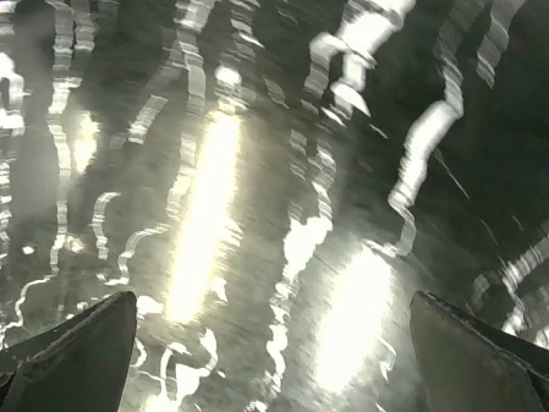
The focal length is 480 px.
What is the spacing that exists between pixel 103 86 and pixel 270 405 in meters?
0.189

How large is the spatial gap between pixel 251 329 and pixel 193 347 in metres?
0.038

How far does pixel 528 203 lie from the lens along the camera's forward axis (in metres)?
0.195

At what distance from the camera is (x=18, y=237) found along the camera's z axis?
0.284 m

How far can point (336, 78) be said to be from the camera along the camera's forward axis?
8.26 inches

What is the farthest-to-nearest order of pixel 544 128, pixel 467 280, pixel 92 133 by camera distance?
pixel 92 133, pixel 467 280, pixel 544 128

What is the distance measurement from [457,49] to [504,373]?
0.145 meters

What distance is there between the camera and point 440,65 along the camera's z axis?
0.196m

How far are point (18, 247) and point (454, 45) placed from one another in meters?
0.259

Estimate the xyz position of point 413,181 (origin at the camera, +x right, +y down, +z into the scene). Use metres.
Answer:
(0.060, -0.010, 0.208)

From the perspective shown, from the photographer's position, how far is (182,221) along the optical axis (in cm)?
24.7

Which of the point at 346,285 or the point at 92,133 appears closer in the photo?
the point at 346,285

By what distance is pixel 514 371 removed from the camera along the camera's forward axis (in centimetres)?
8.4

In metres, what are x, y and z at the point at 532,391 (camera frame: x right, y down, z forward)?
(0.043, 0.031, 0.077)

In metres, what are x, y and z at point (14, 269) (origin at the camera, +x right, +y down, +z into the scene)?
(-0.160, 0.039, 0.291)

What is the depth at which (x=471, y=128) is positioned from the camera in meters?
0.197

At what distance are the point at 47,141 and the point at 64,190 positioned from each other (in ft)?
0.091

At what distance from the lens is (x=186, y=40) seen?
22.7 cm

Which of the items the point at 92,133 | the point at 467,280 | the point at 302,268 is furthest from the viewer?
the point at 92,133

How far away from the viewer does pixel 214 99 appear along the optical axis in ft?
0.750

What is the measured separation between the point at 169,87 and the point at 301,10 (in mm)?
72

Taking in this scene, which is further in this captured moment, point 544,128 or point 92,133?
point 92,133

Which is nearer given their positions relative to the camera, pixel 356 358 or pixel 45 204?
pixel 356 358
